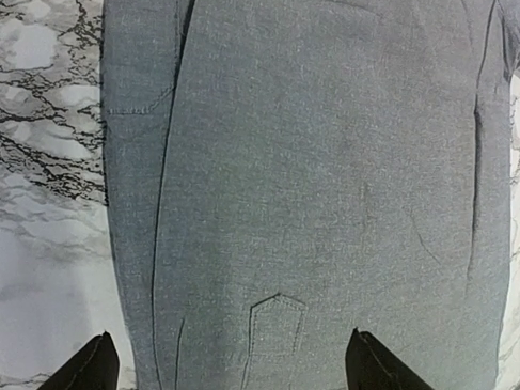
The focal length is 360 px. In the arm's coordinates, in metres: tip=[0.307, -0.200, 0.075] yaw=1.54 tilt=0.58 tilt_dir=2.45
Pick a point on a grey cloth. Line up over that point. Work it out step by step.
Grey cloth: at (311, 60)
Spot straight below the gripper: (176, 289)
Error right in the image: about 0.074 m
Error up in the image: about 0.112 m
Image right, in the arm's axes = (cos(yaw), sin(yaw)) = (cos(1.54), sin(1.54)) = (0.031, 1.000)
Image up, in the arm's axes = (-sin(yaw), cos(yaw)) = (-1.000, 0.031)
Move = error right * image right + error up * image up = 0.074 * (0.031, 1.000) + 0.112 * (-1.000, 0.031) = (-0.110, 0.077) m
Target = tip + move = (0.307, -0.200) + (-0.110, 0.077) = (0.197, -0.123) m
Distance to move = sqrt((-0.110)^2 + 0.077^2) = 0.134 m
Already lined up (within 0.02 m)? 0.134 >= 0.02, so no
